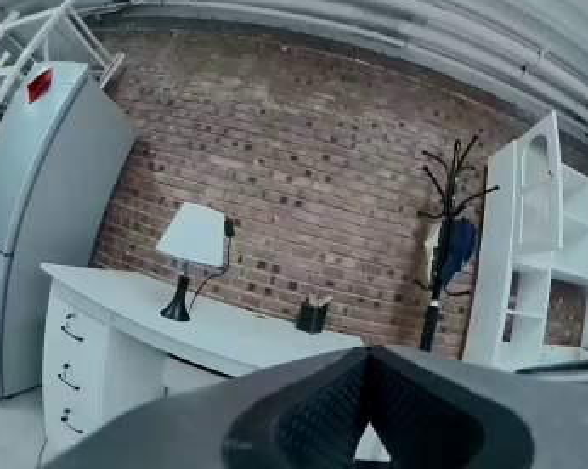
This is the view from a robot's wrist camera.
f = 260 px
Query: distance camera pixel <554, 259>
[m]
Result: 0.910 m
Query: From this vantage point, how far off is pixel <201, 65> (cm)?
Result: 155.3 cm
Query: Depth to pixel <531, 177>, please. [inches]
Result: 33.9 in
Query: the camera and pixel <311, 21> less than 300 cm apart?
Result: yes
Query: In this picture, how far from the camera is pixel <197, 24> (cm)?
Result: 163.5 cm
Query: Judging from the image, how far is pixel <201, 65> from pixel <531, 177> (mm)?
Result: 2072 mm
